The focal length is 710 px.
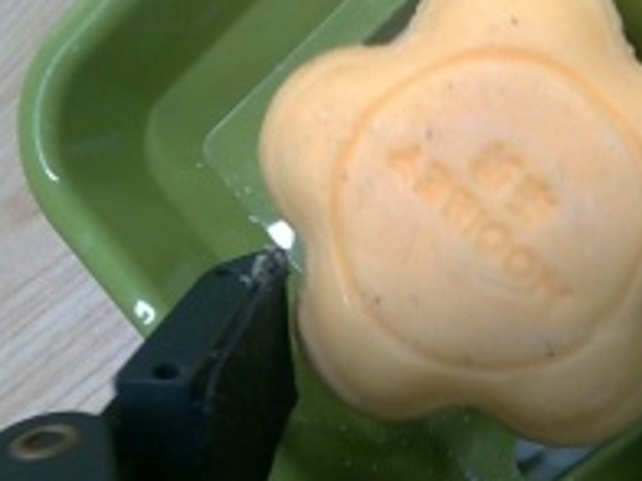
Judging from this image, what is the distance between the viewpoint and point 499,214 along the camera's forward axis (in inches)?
2.66

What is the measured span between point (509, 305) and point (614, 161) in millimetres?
17

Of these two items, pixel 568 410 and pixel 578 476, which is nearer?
pixel 568 410

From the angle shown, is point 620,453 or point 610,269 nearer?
point 610,269

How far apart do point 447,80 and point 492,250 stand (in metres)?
0.02

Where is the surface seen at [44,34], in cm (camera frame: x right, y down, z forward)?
(-5.4, -4.1, 15.4)

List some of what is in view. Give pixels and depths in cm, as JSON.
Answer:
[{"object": "green dish", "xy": [142, 11], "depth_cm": 10.1}, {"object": "orange soap", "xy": [506, 207], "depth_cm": 6.7}]

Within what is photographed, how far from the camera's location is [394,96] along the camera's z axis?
0.07 m

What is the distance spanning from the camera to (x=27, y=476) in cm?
6.5

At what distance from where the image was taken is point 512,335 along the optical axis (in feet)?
0.23

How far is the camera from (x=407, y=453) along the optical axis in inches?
4.82

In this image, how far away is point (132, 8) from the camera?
0.10 m

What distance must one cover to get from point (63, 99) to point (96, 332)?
2.59 inches

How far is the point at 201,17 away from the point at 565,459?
9.4 centimetres

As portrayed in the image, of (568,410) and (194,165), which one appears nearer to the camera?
(568,410)

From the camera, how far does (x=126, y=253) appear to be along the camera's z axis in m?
0.10

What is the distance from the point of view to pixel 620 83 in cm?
6.6

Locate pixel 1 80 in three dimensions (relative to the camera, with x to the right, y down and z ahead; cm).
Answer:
(-6.4, -3.2, 15.8)
